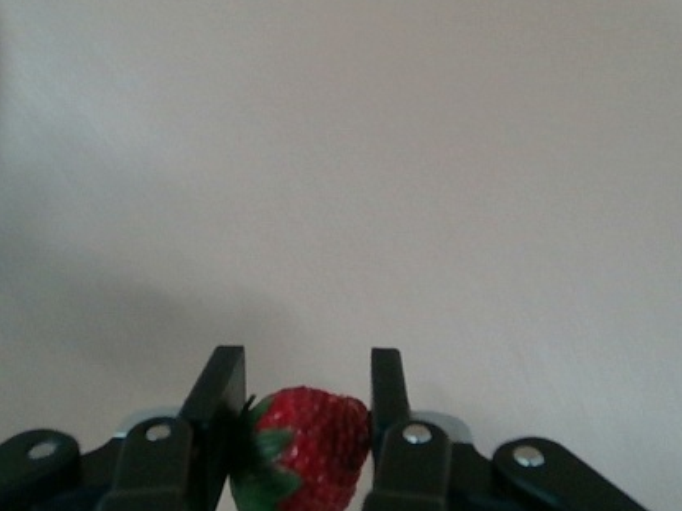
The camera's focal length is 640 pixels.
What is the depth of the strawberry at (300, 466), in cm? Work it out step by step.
Real span ≈ 2.7 cm
Edge pixels: (237, 455), (356, 477)
Span in pixels = √((356 − 237)² + (477 − 455)²) = 121 px
Distance from the camera = focal length × real span / span in pixels = 640 × 2.7 / 121 = 14.3 cm
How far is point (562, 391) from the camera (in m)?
0.238
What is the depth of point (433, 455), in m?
0.111
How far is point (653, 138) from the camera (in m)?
0.259
